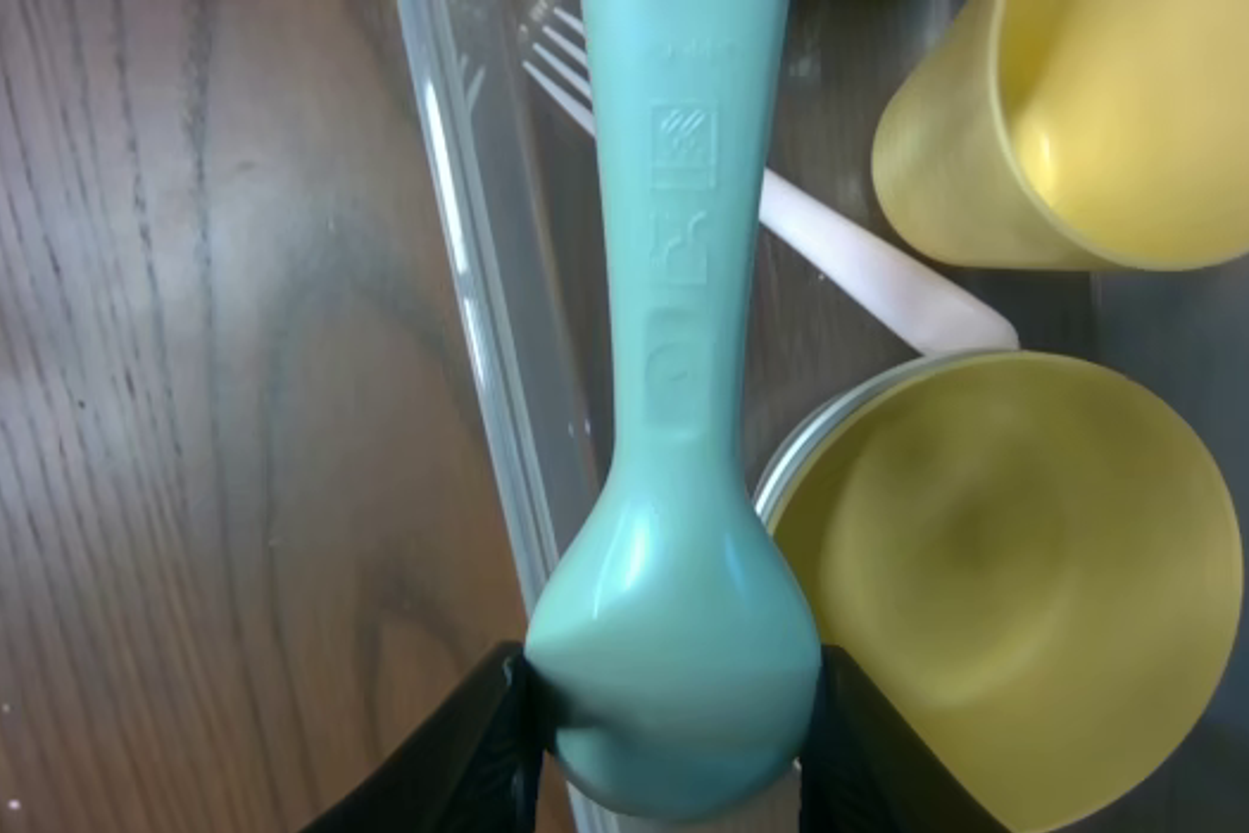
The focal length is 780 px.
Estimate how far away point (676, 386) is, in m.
0.076
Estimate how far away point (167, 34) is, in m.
0.200
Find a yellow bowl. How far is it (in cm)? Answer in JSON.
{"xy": [993, 498], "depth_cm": 21.9}
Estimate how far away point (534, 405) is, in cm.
22.5
